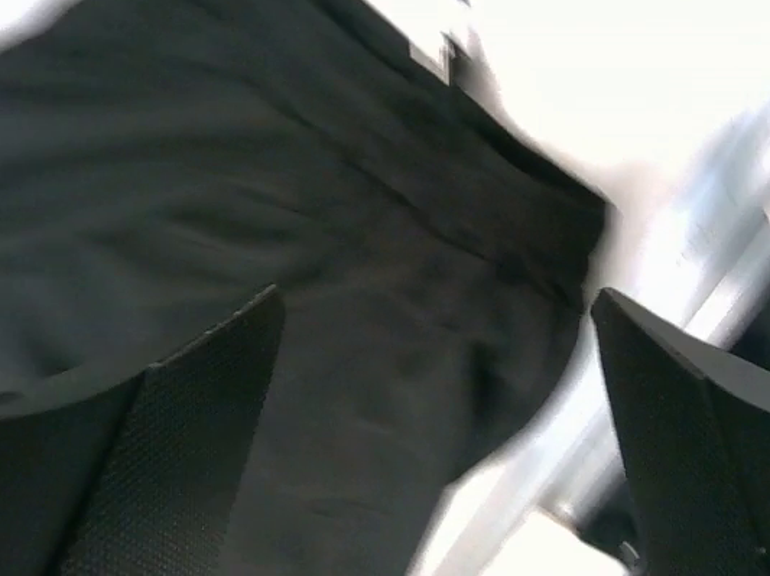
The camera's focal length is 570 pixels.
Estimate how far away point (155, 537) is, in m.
0.090
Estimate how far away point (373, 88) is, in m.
0.264
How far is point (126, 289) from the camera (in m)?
0.326
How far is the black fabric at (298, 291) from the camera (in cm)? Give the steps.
Real size ≈ 33.4 cm
Opposite edges: (17, 41), (484, 457)
Apparent size = √((484 − 17)² + (457 − 41)²) = 625 px
Distance = focal length × real size / apparent size = 570 × 33.4 / 625 = 30.5 cm
